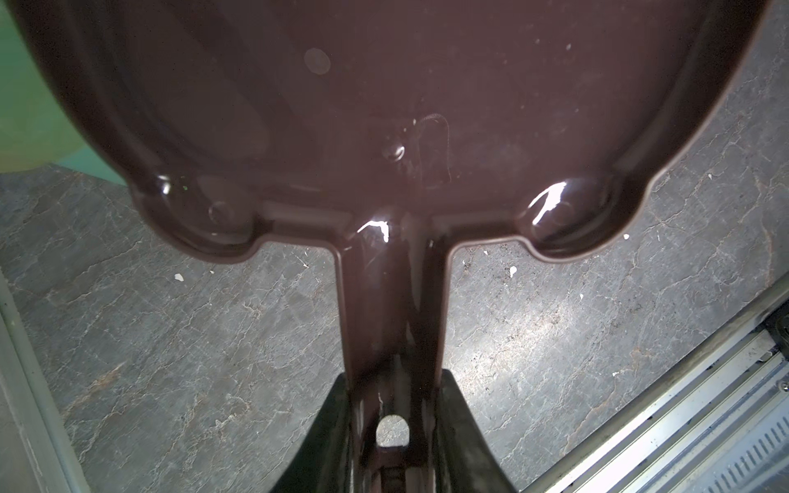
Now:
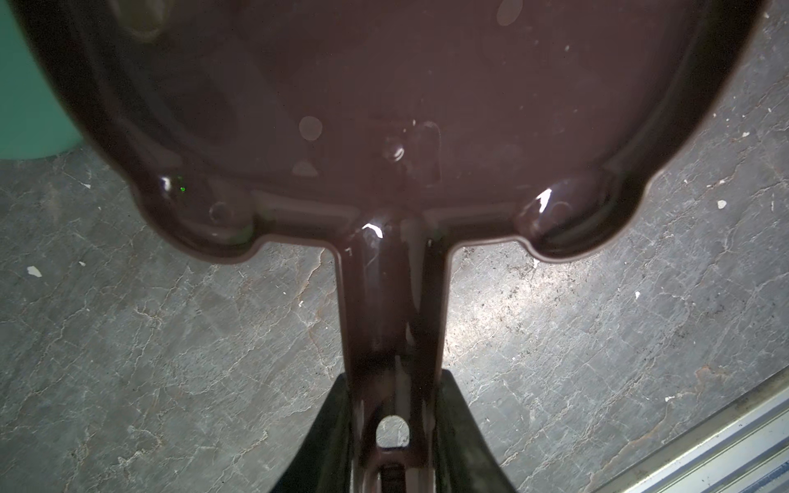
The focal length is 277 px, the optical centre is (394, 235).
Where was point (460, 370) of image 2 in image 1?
[465, 350]
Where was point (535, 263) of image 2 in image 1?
[512, 273]
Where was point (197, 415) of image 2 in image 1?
[278, 385]
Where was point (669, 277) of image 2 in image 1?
[600, 284]
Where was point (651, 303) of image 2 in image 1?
[592, 302]
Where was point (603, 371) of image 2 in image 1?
[565, 352]
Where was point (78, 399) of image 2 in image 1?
[193, 372]
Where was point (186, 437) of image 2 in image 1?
[268, 403]
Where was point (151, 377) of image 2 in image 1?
[248, 355]
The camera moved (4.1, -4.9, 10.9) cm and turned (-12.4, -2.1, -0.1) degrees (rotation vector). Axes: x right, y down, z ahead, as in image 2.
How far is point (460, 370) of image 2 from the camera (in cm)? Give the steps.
Same point in image 1: (465, 350)
Lens distortion: small, but non-square pixels can throw off triangulation
Depth ≈ 22.5 cm
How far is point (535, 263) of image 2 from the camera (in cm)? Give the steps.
Same point in image 1: (512, 273)
Lens distortion: small
Without the rotation = (512, 273) rotated by (12.4, 2.1, 0.1) degrees = (523, 213)
Parallax in y = 213 - 263 = -50 px
Pixels from centre = 213 - 235 = -22 px
Depth = (focal length · move down - pixels from centre · move ahead) / parallax = (277 · (-4.9) - (-22) · 10.9) / (-50) = (-1357.3 - (-239.8)) / (-50) = -1117.5 / (-50) = 22.4 cm
